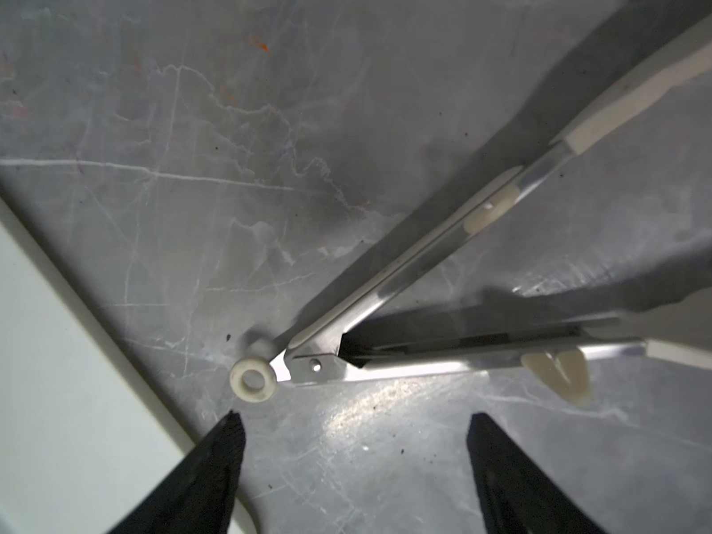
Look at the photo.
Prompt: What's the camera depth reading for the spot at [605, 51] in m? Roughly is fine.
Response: 0.10 metres from the camera.

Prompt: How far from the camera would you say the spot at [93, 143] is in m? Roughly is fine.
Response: 0.15 metres, roughly.

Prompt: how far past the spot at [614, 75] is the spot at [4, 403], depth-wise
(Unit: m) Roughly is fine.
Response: Estimated 0.10 metres.

